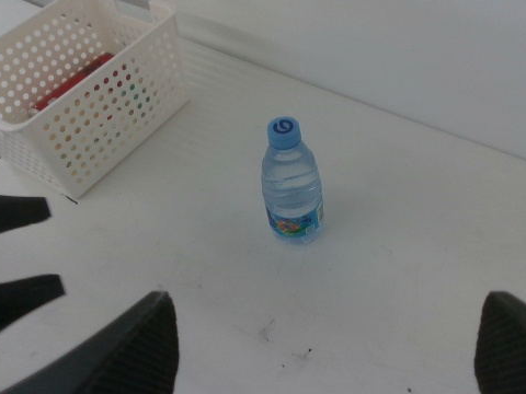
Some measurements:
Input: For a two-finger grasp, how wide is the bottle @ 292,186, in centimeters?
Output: around 5.9 centimeters
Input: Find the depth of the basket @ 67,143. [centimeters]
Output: around 58.0 centimeters
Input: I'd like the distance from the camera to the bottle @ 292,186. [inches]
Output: around 19.9 inches
